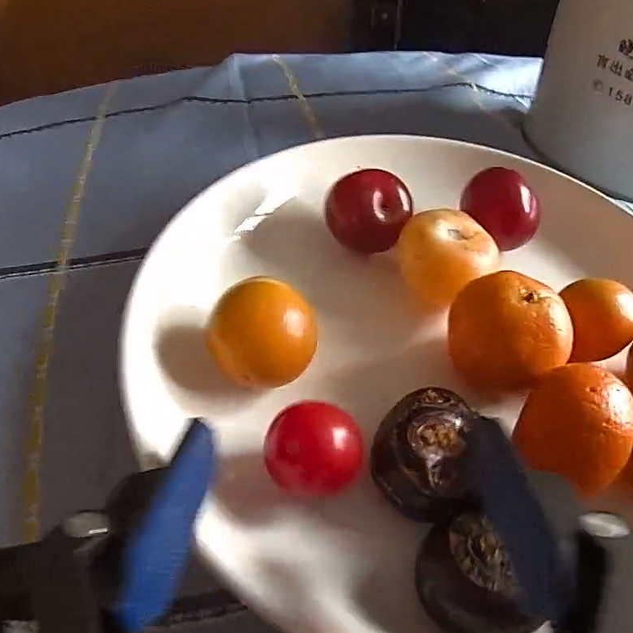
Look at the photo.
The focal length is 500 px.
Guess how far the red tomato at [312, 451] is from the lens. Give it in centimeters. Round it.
Roughly 12 cm.
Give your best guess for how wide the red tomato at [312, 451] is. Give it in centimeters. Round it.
Approximately 3 cm.
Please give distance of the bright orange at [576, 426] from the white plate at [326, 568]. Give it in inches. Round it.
My estimate is 3 in.
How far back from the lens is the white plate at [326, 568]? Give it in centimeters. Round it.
Its depth is about 12 cm.
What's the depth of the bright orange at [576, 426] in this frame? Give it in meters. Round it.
It's about 0.12 m away.
